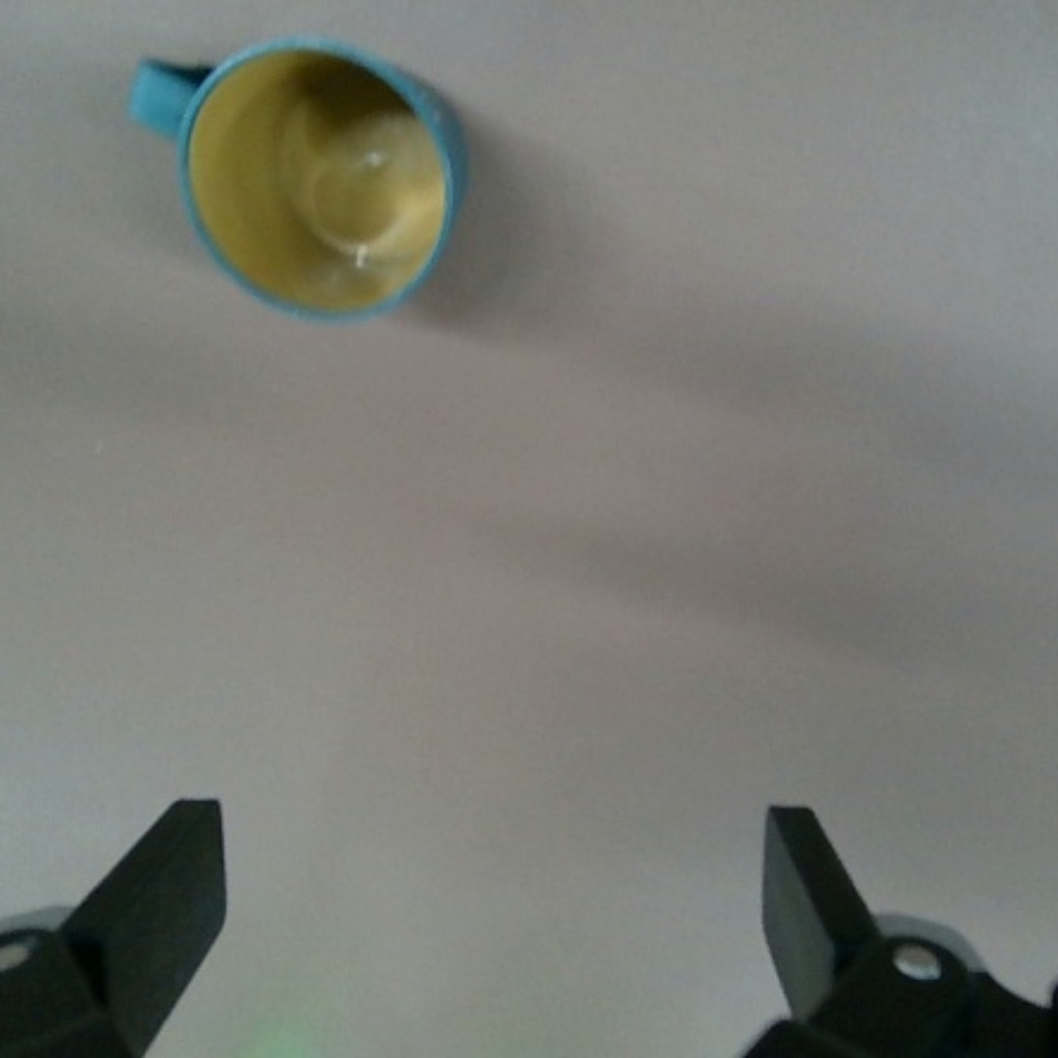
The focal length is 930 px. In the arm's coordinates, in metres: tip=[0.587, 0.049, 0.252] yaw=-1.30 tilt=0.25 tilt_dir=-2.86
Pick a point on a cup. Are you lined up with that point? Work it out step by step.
Cup: at (322, 158)
Spot straight below the gripper: (529, 415)
Gap right in the picture ≈ -0.078 m
Gap up in the picture ≈ 0.107 m
Picture right, in the arm's axes = (cos(yaw), sin(yaw)) = (cos(-1.30), sin(-1.30)) = (0.267, -0.964)
Picture up, in the arm's axes = (-sin(yaw), cos(yaw)) = (0.964, 0.267)
Move = gap right × picture right + gap up × picture up = -0.078 × (0.267, -0.964) + 0.107 × (0.964, 0.267) = (0.082, 0.104) m
Goal = tip + move = (0.587, 0.049) + (0.082, 0.104) = (0.669, 0.153) m
Distance to move = √(0.082² + 0.104²) = 0.132 m
Lined up (within 0.02 m)? 0.132 ≥ 0.02, so no
